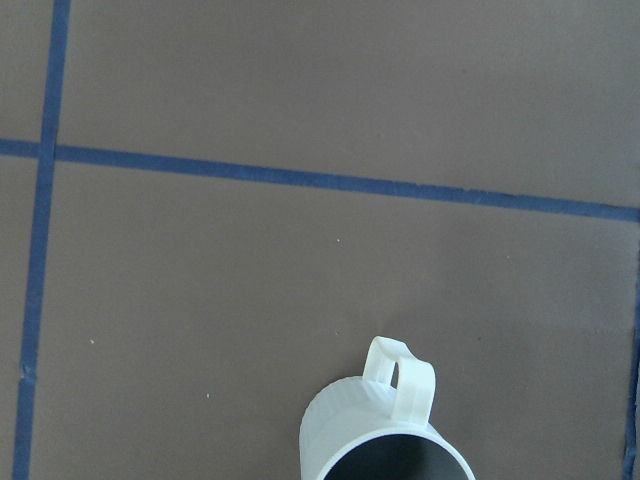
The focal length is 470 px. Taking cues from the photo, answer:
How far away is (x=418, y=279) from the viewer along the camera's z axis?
0.341m

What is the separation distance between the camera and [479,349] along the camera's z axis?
34.2 centimetres

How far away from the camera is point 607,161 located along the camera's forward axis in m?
0.360

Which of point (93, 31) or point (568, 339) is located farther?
point (568, 339)

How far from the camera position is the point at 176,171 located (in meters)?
0.326

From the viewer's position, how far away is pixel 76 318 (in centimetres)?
31.5

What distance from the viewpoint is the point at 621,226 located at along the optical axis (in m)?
0.358

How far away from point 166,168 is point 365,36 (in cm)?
17.5

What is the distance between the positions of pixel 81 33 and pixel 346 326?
0.280 metres

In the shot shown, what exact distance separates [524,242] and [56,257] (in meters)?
0.335

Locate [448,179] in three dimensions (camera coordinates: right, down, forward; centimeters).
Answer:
(9.5, -4.7, 34.7)

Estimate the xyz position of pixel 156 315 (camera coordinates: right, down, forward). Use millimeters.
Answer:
(-113, 50, 321)

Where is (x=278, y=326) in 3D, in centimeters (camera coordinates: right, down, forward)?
(-3.0, 5.9, 32.9)

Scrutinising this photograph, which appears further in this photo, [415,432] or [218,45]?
[218,45]

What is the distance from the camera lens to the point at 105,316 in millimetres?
317

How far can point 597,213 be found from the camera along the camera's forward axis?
1.170 feet

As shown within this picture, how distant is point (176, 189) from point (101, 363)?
12.9 cm

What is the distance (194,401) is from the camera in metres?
0.321

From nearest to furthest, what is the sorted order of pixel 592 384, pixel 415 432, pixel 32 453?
pixel 415 432 < pixel 32 453 < pixel 592 384

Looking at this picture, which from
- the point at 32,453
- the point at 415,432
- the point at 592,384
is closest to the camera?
the point at 415,432

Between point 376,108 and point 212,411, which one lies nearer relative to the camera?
point 212,411

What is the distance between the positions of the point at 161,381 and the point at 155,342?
0.027m

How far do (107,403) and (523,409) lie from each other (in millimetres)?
296
